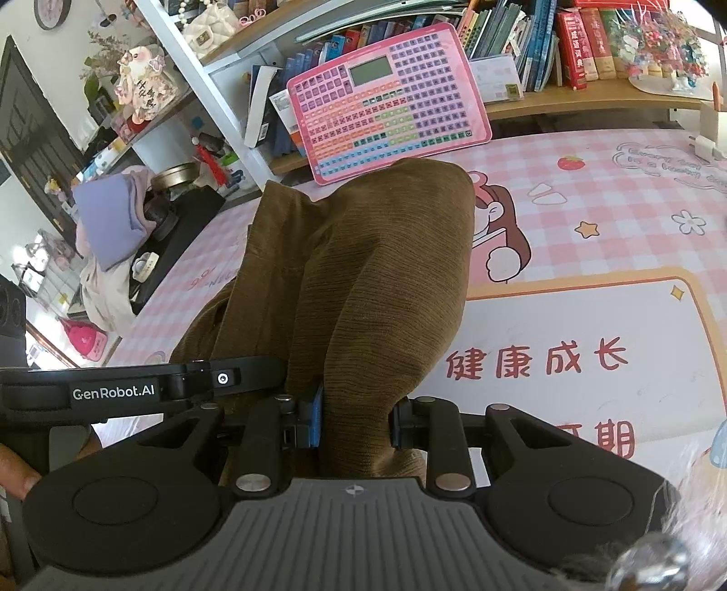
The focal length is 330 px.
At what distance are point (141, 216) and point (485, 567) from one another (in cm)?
81.9

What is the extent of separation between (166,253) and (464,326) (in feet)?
2.185

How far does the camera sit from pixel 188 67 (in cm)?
48.9

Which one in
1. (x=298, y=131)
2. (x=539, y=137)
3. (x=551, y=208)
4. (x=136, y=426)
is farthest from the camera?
(x=298, y=131)

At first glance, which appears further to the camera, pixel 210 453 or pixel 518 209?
pixel 518 209

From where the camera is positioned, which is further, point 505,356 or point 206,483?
point 505,356

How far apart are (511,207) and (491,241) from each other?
6.1 centimetres

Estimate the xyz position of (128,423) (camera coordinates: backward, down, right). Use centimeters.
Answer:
(-37.3, 16.7, -30.8)

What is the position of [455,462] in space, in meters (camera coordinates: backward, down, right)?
(-0.062, 0.033, 0.021)

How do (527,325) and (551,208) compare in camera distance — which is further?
(551,208)

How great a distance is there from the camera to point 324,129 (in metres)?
0.544

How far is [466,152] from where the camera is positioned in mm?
464

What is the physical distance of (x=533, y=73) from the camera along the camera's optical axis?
0.417 m

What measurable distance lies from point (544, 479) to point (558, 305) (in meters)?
0.227

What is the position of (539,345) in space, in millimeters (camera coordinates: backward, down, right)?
(-223, 31, 139)

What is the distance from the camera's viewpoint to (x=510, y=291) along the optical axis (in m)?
0.268

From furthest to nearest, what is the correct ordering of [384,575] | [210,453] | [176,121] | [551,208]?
[176,121] > [551,208] > [210,453] > [384,575]

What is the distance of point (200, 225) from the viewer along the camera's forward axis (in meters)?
0.760

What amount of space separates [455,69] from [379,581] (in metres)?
0.582

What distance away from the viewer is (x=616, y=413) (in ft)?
0.530

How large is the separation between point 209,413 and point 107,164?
3.945 feet

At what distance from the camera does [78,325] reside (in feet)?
6.214

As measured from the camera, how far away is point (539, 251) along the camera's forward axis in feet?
0.922
